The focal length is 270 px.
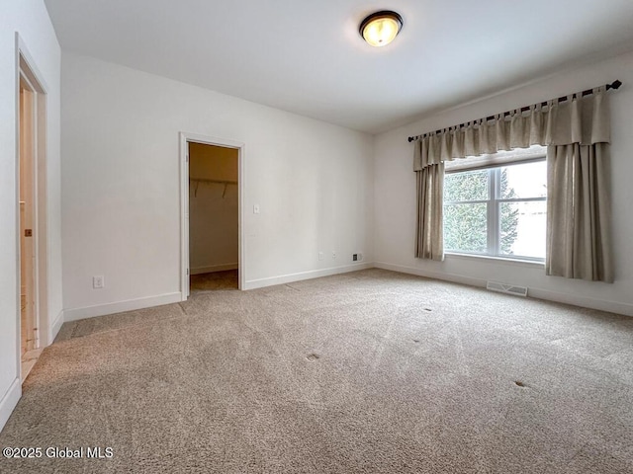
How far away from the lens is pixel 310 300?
3.34 meters

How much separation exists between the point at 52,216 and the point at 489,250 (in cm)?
498

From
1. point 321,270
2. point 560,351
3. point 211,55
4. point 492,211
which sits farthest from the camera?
point 321,270

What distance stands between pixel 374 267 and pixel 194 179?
12.5 ft

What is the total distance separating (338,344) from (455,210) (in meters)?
3.21

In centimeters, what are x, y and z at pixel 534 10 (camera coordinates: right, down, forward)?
(171, -178, 215)

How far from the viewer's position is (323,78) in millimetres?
3240

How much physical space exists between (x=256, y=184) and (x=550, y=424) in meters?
3.67

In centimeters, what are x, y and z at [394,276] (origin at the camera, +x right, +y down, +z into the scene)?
(131, 68, 464)

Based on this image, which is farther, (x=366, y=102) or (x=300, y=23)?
(x=366, y=102)

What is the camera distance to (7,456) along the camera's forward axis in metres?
1.12

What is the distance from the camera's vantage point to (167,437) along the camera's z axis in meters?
1.23

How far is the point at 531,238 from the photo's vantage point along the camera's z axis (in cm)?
353

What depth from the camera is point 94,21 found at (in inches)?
89.5

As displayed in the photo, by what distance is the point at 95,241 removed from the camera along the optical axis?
2.78 metres

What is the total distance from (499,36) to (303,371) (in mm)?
3249

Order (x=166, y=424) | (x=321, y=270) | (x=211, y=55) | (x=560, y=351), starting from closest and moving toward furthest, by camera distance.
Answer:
(x=166, y=424)
(x=560, y=351)
(x=211, y=55)
(x=321, y=270)

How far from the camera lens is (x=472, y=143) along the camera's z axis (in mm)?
3857

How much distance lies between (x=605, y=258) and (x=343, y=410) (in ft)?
10.7

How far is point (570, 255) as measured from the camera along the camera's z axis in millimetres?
3021

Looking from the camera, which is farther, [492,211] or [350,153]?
[350,153]

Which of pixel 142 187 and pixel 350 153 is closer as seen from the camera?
pixel 142 187

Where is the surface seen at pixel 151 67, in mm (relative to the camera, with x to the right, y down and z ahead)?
(-1783, -1837, 2971)
